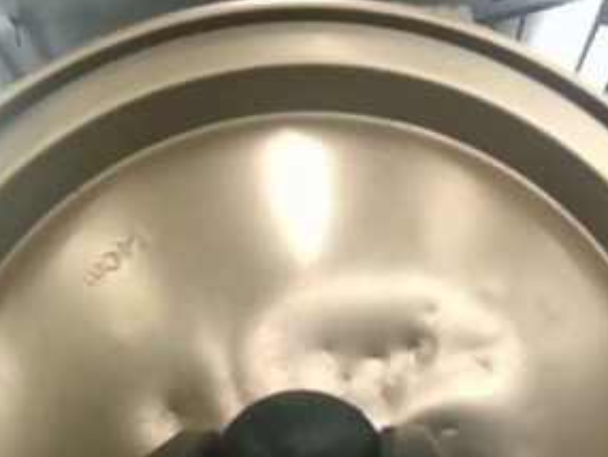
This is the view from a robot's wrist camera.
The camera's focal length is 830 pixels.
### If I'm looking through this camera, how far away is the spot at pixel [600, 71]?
6.7 ft.

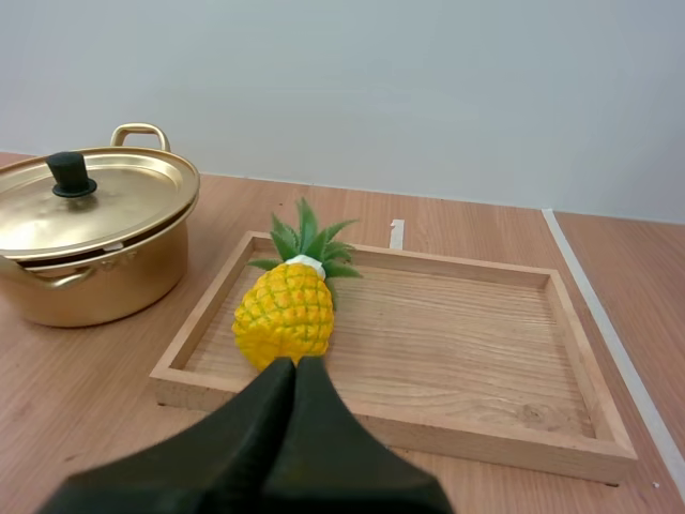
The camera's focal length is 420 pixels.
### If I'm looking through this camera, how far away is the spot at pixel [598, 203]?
1.5 ft.

